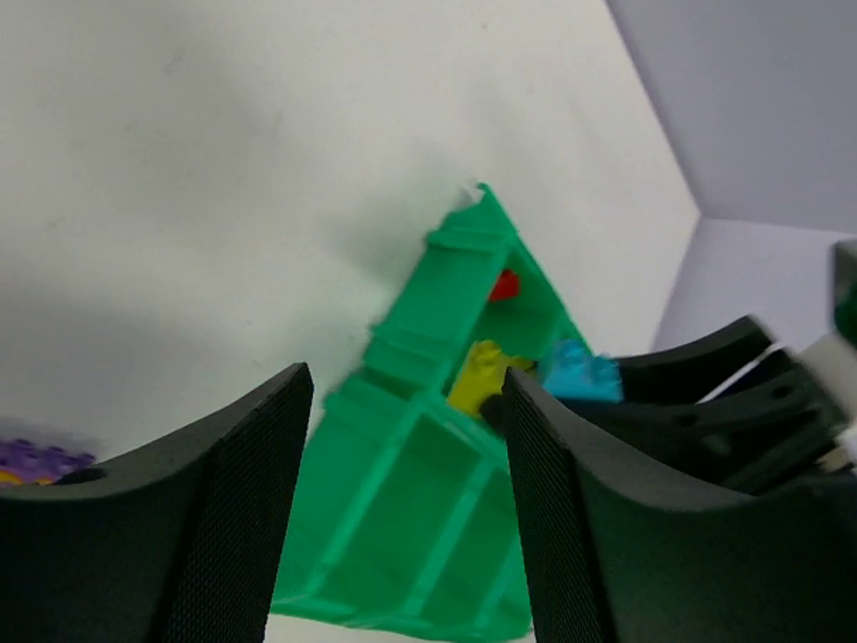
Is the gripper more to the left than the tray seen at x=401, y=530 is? No.
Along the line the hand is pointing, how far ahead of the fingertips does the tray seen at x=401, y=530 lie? 6.3 centimeters.
